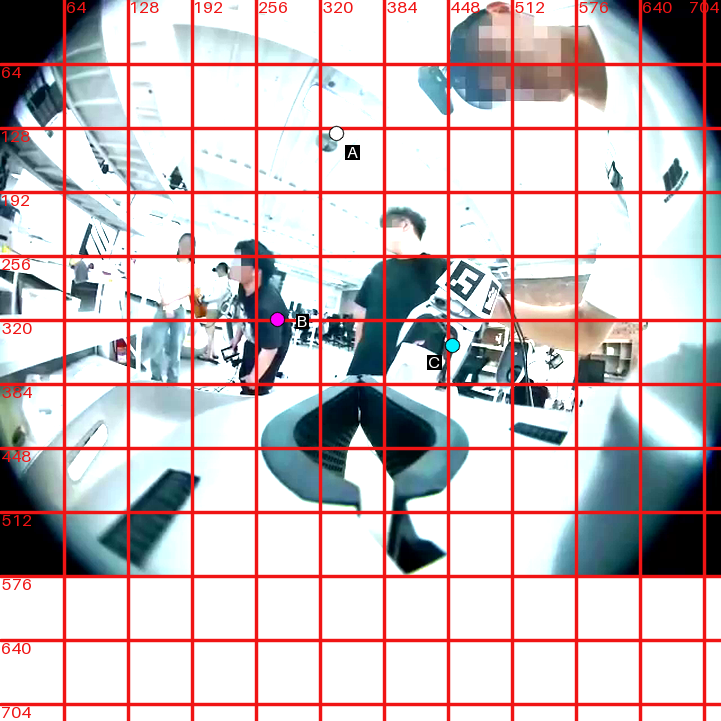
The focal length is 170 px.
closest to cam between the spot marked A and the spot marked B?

the spot marked B

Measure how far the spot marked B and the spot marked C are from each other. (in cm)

101.4 cm

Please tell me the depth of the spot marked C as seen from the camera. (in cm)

26.0 cm

